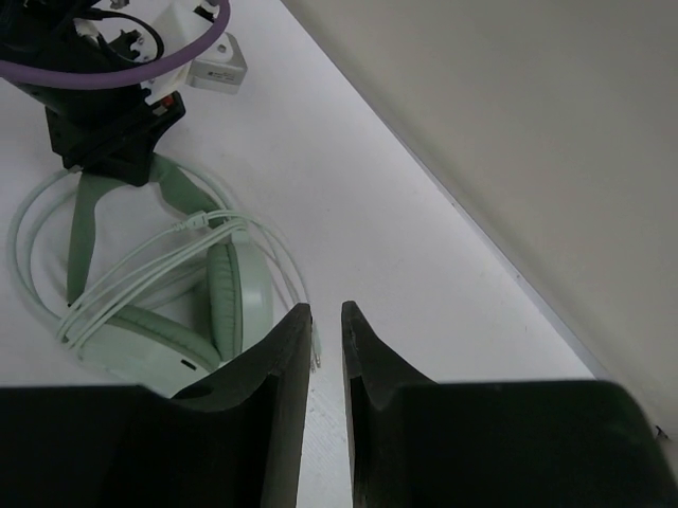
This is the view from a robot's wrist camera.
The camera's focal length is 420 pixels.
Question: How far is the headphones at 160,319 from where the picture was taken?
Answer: The distance from the camera to the headphones at 160,319 is 31 cm.

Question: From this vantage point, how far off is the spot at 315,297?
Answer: In this image, the depth of the spot at 315,297 is roughly 44 cm.

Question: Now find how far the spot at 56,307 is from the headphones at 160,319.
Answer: In the real scene, the headphones at 160,319 and the spot at 56,307 are separated by 12 cm, point to point.

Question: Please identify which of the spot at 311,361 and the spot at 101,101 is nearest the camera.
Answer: Of the spot at 311,361 and the spot at 101,101, the one in front from the camera's view is the spot at 101,101.

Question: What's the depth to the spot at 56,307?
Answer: Judging by eye, the spot at 56,307 is 36 cm from the camera.

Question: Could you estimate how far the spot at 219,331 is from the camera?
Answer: The z-distance from the camera to the spot at 219,331 is 33 cm.

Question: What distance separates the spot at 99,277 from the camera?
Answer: In this image, the depth of the spot at 99,277 is roughly 38 cm.

